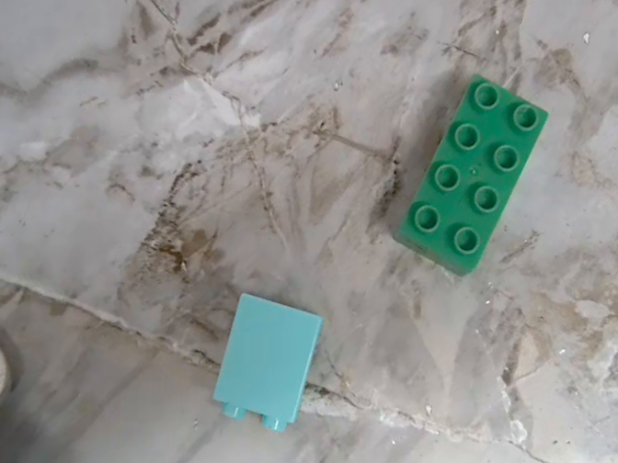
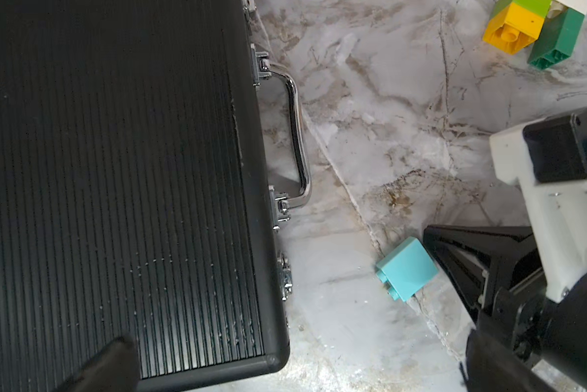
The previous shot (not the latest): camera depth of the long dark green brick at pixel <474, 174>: 0.23 metres.
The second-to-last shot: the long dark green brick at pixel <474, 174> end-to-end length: 0.07 metres.
